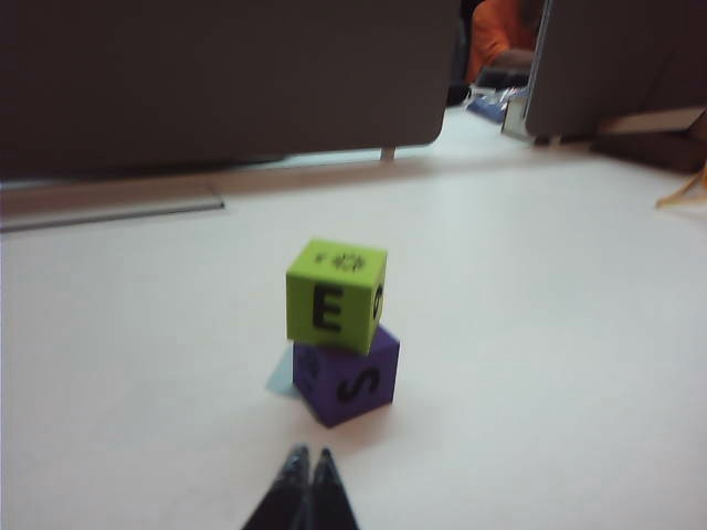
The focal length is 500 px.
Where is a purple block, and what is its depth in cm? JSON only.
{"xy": [346, 378], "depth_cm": 29.9}
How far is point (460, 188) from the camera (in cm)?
75.6
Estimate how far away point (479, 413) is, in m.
0.34
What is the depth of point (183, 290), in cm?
44.5
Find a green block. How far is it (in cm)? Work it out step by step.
Pixel: (335, 296)
Edges: (325, 346), (342, 243)
Size in the image = √((342 − 325)² + (346 − 243)²) = 104 px
Actual size ≈ 6.5 cm
Depth = focal length × actual size ÷ size in the image = 500 × 6.5 ÷ 104 = 31.2 cm
